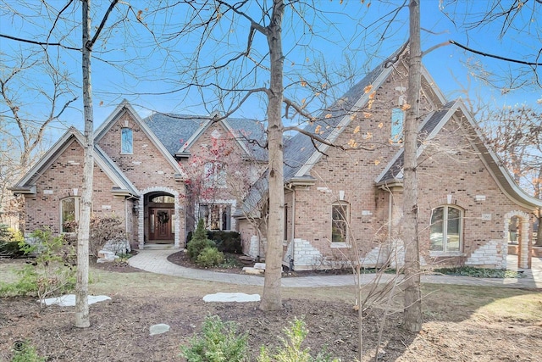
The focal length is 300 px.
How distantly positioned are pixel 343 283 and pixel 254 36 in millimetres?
7110

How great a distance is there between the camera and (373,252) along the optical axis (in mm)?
11570

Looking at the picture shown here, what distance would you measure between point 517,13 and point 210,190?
13.6 m

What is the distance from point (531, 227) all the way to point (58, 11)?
1613 cm

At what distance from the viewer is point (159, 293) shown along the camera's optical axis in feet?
23.2

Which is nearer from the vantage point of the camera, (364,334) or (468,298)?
(364,334)

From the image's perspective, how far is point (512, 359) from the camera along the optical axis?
12.8 feet

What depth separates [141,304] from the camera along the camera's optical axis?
228 inches

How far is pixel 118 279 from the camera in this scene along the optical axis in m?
8.98

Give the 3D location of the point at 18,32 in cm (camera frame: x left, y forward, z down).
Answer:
(403, 486, -236)

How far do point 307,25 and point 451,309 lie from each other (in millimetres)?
6376

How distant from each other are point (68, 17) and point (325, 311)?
656 cm

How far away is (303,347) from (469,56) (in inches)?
214

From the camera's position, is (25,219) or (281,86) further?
(25,219)

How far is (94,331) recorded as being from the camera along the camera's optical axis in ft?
14.1

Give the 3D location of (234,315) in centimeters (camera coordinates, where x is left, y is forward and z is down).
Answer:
(61, 505, 223)

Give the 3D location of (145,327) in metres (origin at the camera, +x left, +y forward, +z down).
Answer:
(1.88, 4.56, 2.19)

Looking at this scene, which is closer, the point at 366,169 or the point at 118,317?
the point at 118,317

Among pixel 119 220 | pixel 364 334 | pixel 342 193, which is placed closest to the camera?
pixel 364 334

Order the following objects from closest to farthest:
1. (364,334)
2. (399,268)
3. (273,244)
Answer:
(399,268) < (364,334) < (273,244)

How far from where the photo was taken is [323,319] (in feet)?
16.4

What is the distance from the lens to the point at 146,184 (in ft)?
56.8

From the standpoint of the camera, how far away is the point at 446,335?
4.65 meters
